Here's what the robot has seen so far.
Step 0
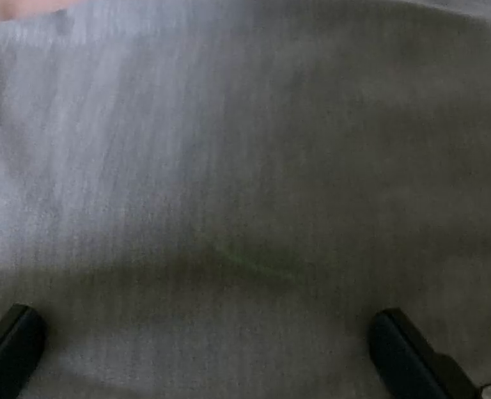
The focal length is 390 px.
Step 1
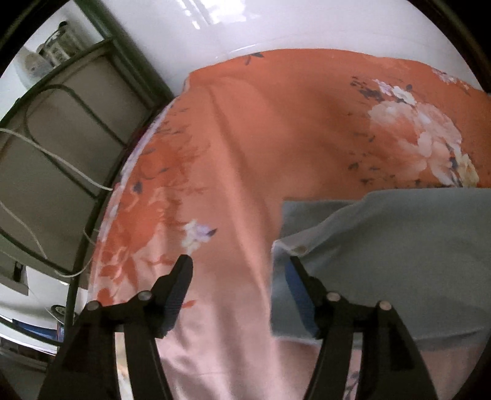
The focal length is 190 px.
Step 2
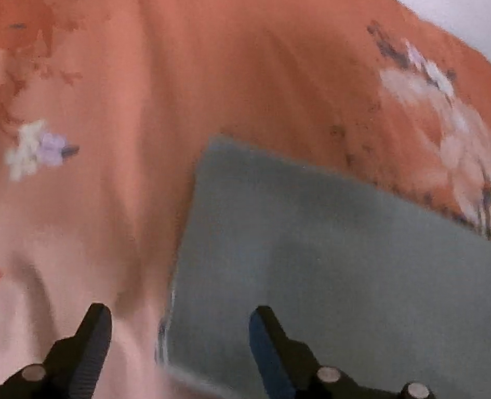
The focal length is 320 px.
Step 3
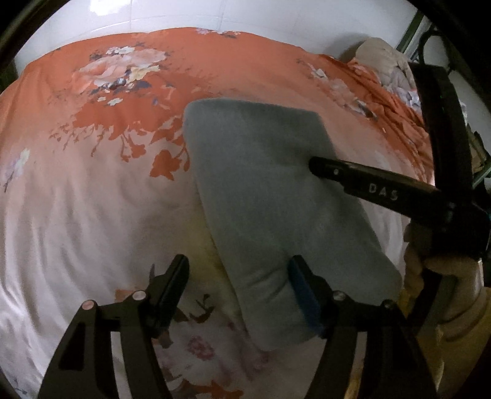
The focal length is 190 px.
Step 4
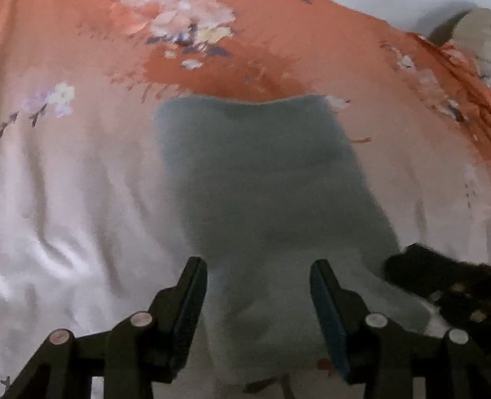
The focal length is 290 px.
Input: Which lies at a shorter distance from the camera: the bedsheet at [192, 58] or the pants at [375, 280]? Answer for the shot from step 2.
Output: The pants, it seems.
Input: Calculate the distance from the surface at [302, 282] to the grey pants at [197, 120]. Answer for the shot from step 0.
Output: Straight line: 62 mm.
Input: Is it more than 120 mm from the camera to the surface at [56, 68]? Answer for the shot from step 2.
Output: yes
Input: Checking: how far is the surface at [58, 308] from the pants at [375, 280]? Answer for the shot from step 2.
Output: Approximately 166 mm.
